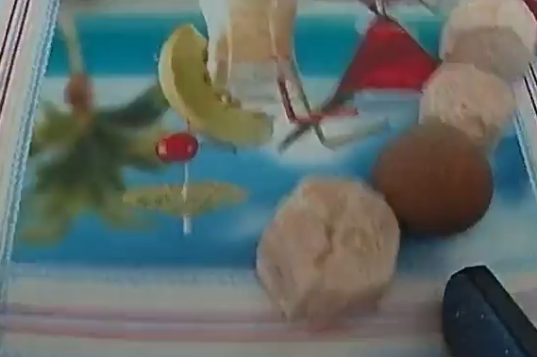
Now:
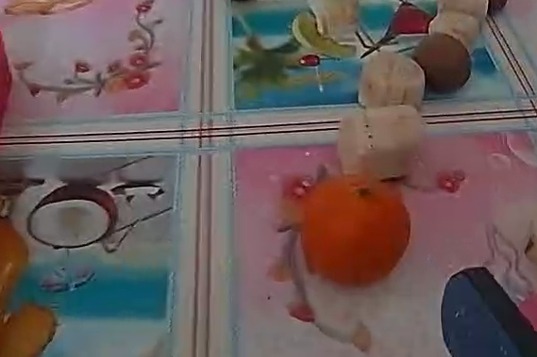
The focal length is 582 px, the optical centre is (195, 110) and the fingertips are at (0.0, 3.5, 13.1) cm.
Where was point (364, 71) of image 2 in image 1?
[284, 213]
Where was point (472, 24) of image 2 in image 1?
[502, 100]
